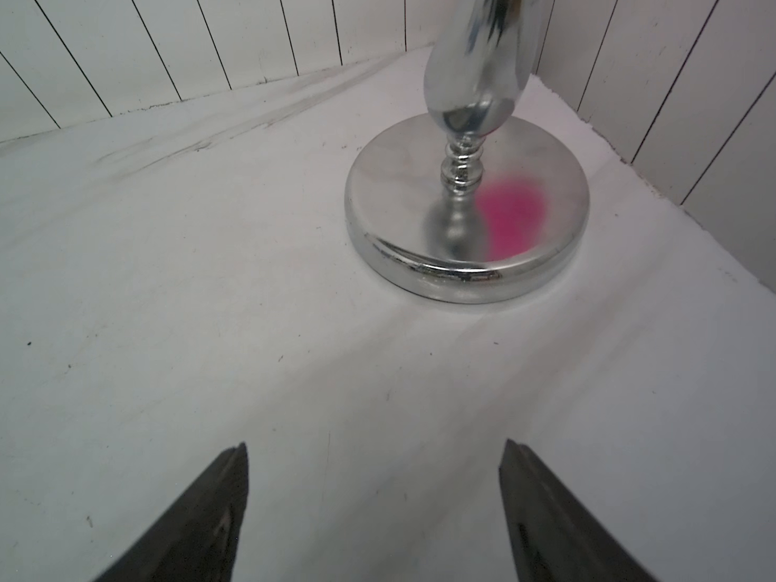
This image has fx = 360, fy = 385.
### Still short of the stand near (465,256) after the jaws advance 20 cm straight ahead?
no

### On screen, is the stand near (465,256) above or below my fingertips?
above

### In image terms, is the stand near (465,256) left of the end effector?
no

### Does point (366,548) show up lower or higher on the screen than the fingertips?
lower

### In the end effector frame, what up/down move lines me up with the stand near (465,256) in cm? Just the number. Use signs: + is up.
0.8

